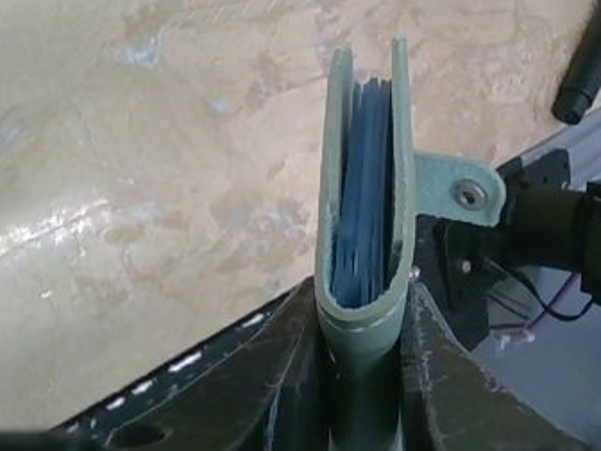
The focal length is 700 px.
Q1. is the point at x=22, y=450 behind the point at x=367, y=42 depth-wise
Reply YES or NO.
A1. NO

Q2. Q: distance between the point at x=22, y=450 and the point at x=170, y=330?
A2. approx 312 millimetres

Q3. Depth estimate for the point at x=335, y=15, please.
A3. About 384 millimetres from the camera.

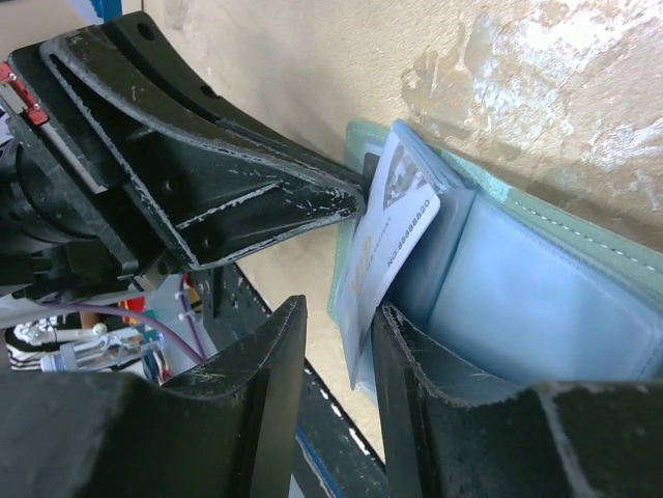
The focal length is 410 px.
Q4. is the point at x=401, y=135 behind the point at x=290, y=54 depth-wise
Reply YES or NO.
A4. NO

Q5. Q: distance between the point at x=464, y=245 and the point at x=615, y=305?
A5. approx 47 millimetres

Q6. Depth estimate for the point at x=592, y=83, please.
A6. About 102 millimetres from the camera.

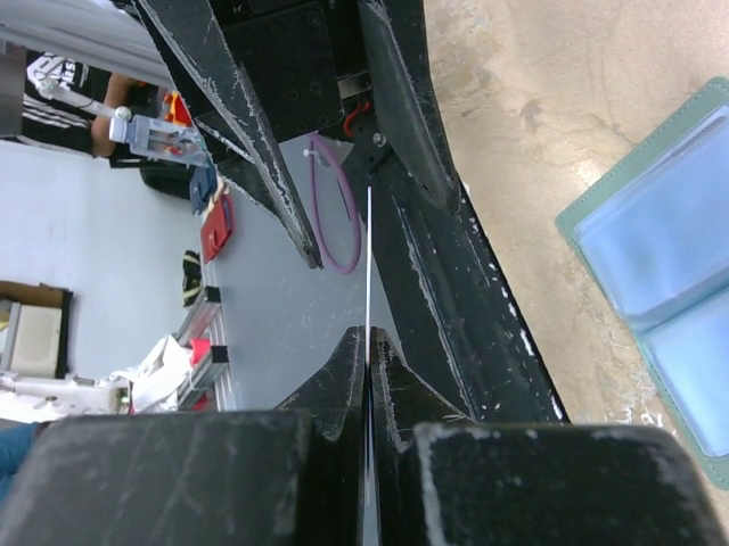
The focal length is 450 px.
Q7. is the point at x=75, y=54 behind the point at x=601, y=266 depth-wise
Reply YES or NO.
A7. YES

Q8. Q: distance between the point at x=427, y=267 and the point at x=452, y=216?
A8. approx 46 millimetres

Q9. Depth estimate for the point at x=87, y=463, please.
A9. About 32 millimetres from the camera.

